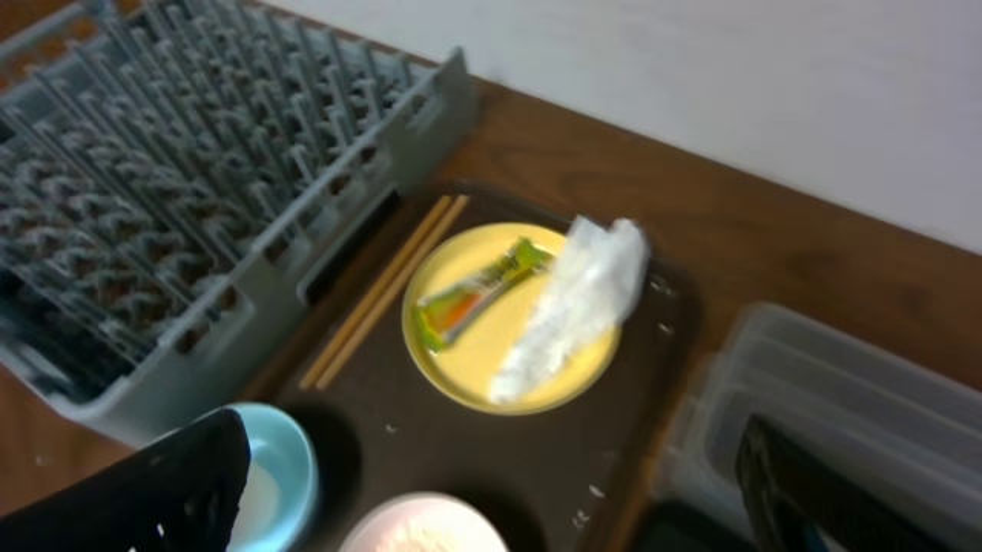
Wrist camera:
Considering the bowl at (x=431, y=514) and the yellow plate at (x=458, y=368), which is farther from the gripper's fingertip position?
the yellow plate
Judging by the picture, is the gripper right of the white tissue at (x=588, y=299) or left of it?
left
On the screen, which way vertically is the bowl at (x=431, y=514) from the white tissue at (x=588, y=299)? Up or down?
down
